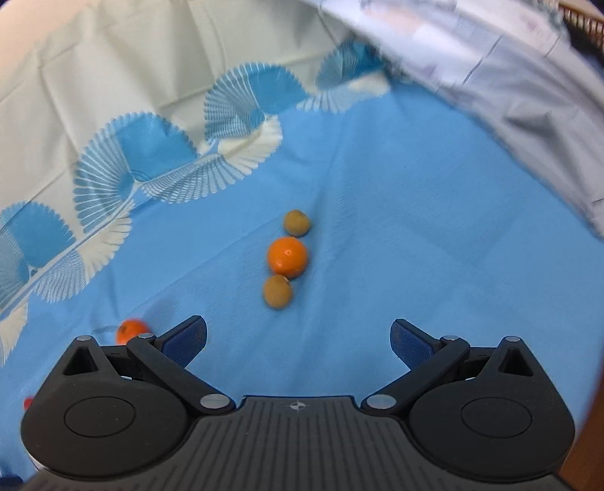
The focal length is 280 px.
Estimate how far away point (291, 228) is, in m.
0.284
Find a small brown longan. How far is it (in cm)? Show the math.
Pixel: (278, 292)
Edge pixels: (270, 276), (285, 306)
Span in the image = √((285 − 270)² + (306 − 276)²) = 34 px
Actual span ≈ 2.9 cm
Distance from the camera = focal length × actual span / span in the image = 280 × 2.9 / 34 = 23.9 cm
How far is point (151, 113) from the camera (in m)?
0.395
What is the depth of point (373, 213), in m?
0.280
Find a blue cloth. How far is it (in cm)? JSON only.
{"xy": [430, 229], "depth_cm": 24.8}
